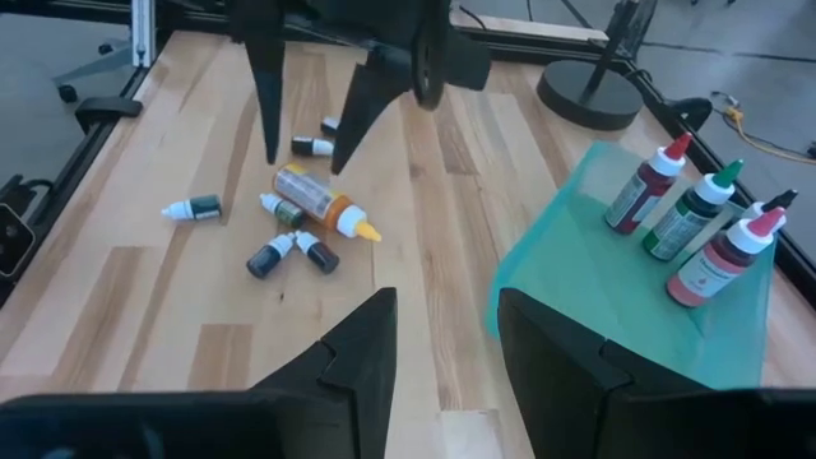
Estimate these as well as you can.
1. If the photo is rotated 90 degrees clockwise, which ends up farther right: the red-capped bottle at column 653, row 179 or the pink-capped bottle at column 723, row 259?
A) the pink-capped bottle
B) the red-capped bottle
B
2. Is the pink-capped bottle at column 723, row 259 closer to the image's left edge than to its right edge?
A) yes
B) no
B
3. If the aim is to nudge the bigger orange bottle at column 298, row 185 so it ends up further from the red-capped bottle at column 653, row 179, should the gripper contact the bigger orange bottle at column 298, row 185 on its left or right side from the camera's perspective?
A) left
B) right
B
4. If you cropped inward from the right edge of this photo, which would be cut off first, the bigger orange bottle at column 298, row 185 or the cap at column 749, row 235?
A) the bigger orange bottle
B) the cap
B
5. Turning the image 90 degrees clockwise, in which half would the cap at column 749, row 235 land, bottom or top?
A) top
B) bottom
B
